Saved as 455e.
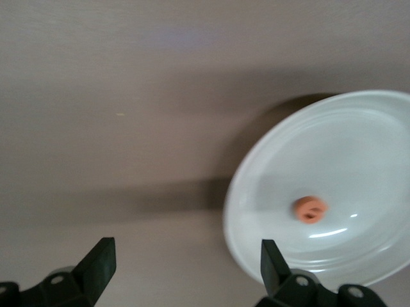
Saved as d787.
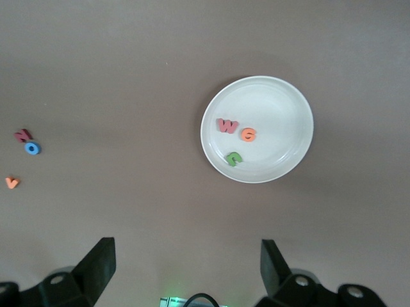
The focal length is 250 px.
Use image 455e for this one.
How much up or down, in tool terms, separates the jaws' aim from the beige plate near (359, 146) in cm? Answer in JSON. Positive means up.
{"up_cm": 6.1}

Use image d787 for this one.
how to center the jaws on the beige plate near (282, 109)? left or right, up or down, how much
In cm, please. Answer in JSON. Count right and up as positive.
{"right_cm": 14.8, "up_cm": 10.8}

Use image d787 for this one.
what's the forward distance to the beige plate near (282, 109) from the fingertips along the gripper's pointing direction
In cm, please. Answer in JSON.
{"estimate_cm": 28.8}

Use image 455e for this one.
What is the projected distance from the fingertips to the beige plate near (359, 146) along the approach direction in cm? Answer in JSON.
{"estimate_cm": 4.7}

